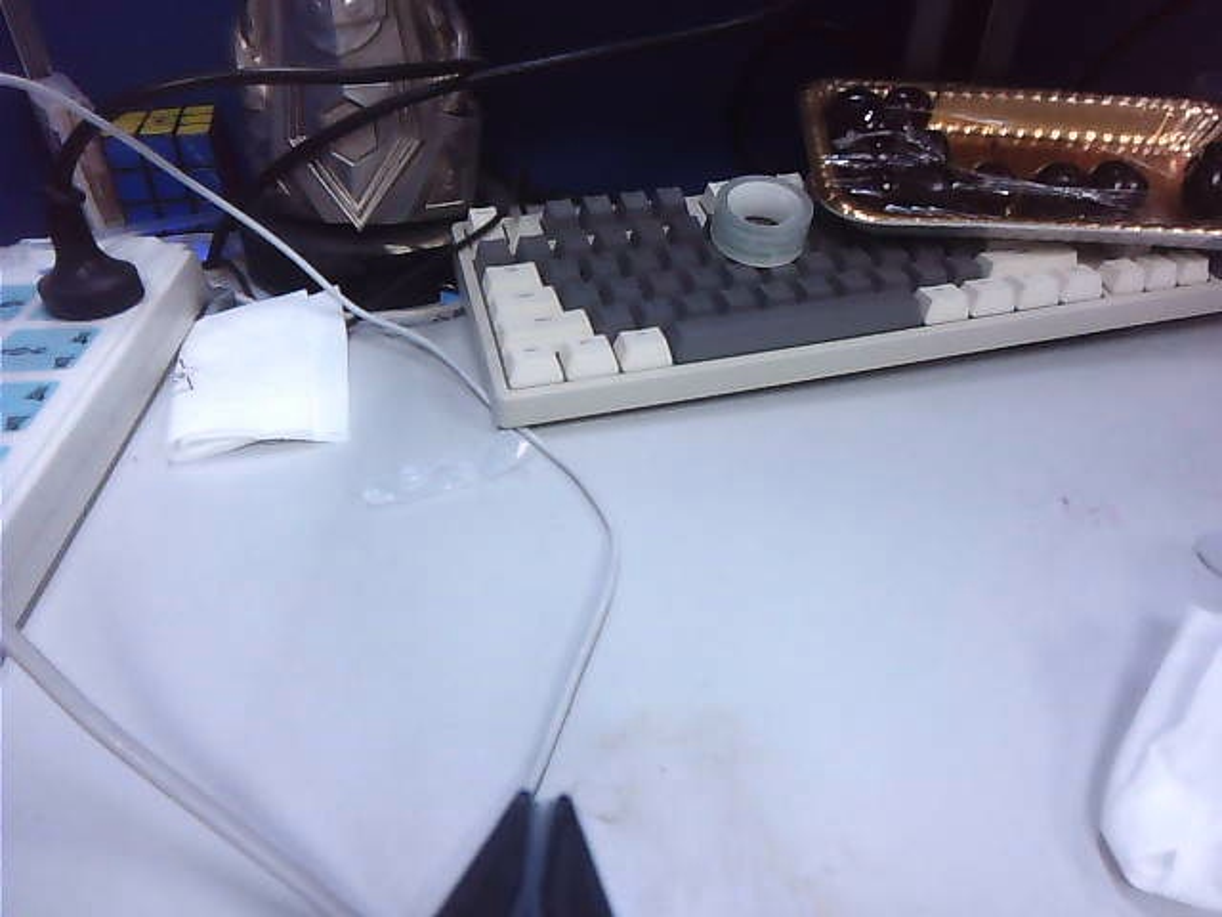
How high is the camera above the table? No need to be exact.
about 21cm
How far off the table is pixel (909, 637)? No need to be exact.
about 0cm
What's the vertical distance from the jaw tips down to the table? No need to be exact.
about 12cm
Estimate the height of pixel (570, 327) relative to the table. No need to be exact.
about 3cm
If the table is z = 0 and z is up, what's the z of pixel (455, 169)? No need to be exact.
about 6cm
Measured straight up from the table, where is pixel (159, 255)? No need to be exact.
about 3cm
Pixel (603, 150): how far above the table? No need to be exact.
about 3cm
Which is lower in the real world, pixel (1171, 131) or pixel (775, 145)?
pixel (775, 145)
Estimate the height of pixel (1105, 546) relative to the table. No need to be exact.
about 0cm
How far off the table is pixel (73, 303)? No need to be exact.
about 4cm
